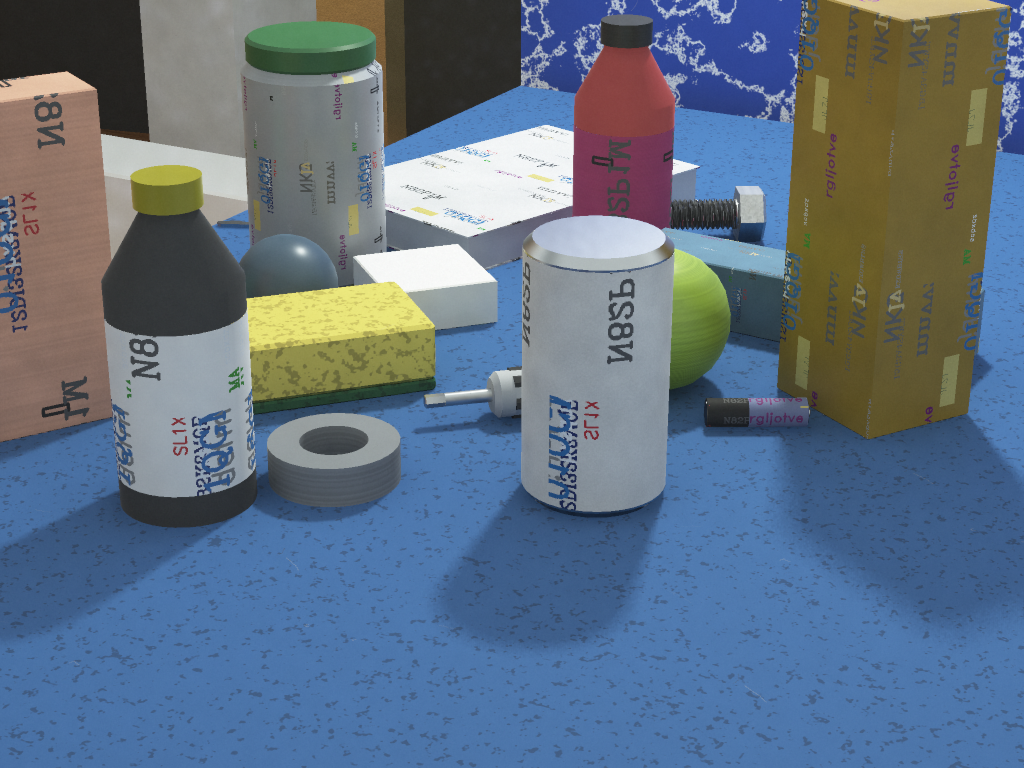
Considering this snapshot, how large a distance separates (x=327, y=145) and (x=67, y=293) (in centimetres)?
21.3

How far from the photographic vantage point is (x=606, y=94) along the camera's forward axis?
1074 mm

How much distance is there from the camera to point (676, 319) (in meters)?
0.924

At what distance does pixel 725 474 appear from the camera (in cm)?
87.6

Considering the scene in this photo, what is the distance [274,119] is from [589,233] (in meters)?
0.300

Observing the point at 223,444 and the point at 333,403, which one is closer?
the point at 223,444

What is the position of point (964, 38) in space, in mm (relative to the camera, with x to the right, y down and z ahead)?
(205, -157, 852)

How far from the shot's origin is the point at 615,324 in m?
0.795

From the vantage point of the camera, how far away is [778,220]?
4.019 feet

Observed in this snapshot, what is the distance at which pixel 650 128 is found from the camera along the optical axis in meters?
1.078

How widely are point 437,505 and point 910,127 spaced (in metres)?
0.275

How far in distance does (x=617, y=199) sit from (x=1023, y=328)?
0.791 feet

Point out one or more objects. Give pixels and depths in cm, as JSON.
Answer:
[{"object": "battery", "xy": [756, 412], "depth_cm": 91.7}, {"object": "jar", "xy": [315, 138], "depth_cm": 105.3}]

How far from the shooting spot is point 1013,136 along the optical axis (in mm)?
1390

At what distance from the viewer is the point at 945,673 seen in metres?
0.717

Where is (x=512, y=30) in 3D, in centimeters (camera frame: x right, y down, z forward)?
(0.1, -78.3, 415.2)

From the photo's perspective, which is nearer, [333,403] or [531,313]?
[531,313]
